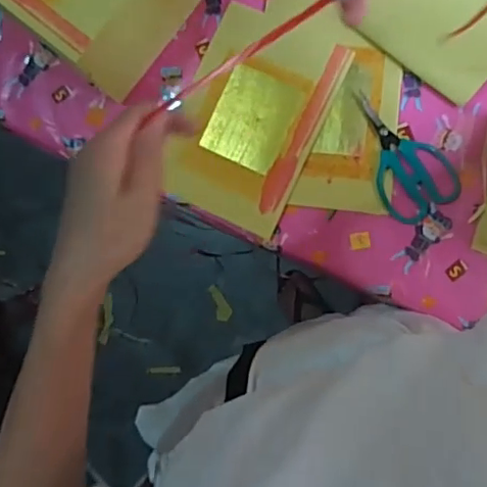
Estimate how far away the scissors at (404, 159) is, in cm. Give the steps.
Edge pixels: (353, 92), (438, 211)
True size across the view ≈ 16.1 cm
Apparent size = sqrt((438 - 353)^2 + (211 - 92)^2) = 146 px
Focal length ≈ 600 px
Distance from the camera = focal length * true size / apparent size = 600 * 16.1 / 146 = 66.2 cm
